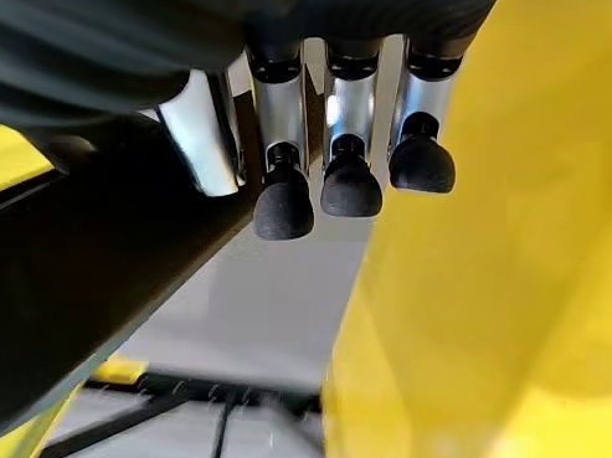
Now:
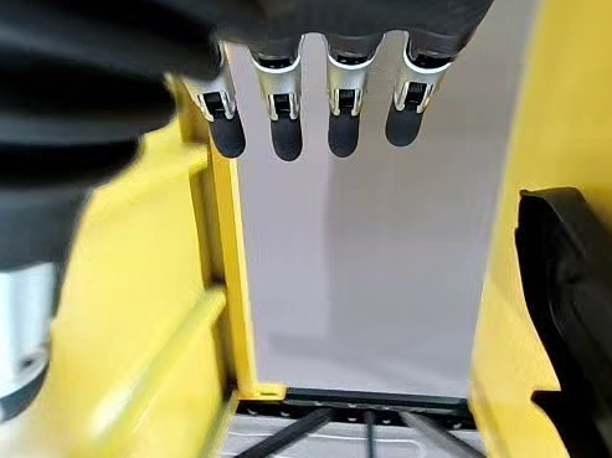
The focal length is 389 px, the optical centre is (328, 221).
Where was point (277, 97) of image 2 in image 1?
moved
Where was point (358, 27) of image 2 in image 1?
on the gripper
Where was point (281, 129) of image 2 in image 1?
moved
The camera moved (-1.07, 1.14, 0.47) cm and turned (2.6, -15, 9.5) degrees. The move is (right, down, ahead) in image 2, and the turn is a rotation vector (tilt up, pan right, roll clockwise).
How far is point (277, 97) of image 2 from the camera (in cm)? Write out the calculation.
Same point in image 1: it moved, so can't triangulate
Depth by eye ~ 17.2 cm
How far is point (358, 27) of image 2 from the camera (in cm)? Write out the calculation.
Same point in image 1: it moves with the camera, so can't triangulate
Depth by eye ~ 8.2 cm
